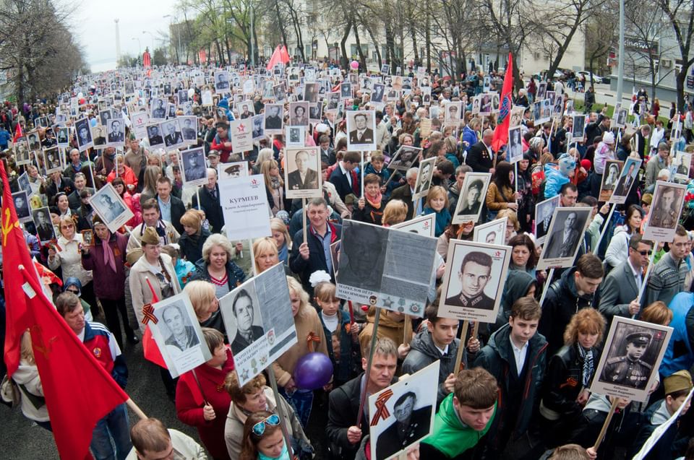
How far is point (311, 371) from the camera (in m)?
4.910
